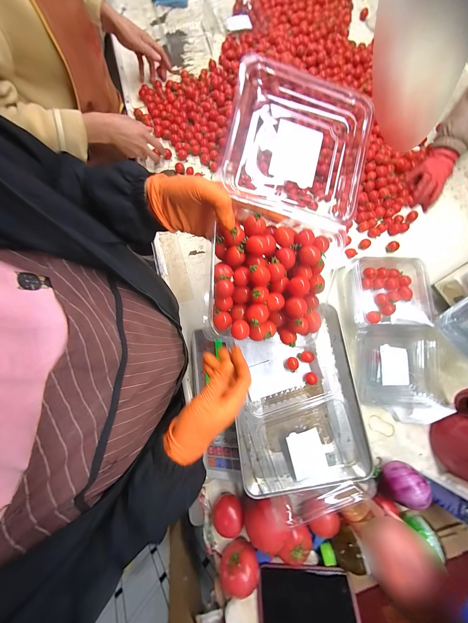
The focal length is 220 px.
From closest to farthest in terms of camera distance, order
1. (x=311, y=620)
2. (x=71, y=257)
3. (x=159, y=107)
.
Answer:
(x=71, y=257) → (x=311, y=620) → (x=159, y=107)

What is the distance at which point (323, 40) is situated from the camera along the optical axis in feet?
2.130

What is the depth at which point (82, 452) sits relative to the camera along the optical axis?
172 mm

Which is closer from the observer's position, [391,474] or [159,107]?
[391,474]

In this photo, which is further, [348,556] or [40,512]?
[348,556]

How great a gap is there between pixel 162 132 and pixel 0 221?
0.682m

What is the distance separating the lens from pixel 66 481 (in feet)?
0.535

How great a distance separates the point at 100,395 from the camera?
0.190m

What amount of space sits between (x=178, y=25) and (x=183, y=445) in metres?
1.198

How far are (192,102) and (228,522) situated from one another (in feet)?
3.442

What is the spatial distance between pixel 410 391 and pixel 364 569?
0.343 m

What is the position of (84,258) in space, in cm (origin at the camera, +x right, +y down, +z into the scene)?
(-12.5, -4.4, 18.0)

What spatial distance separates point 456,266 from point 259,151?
0.677 meters

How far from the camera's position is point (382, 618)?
1.237ft

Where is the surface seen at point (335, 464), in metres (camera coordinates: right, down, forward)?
(0.186, 0.281, 0.395)

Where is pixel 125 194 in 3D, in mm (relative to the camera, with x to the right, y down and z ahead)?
(-129, -140, 258)

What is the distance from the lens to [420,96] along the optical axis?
2.139ft

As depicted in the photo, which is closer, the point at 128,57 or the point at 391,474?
the point at 391,474

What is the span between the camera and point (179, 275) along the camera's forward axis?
57.1cm

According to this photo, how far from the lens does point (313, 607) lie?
1.225 feet

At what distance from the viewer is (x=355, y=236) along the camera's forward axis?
600 millimetres

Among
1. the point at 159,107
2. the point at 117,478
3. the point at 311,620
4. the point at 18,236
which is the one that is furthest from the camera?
the point at 159,107

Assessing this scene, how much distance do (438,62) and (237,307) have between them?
3.347 ft
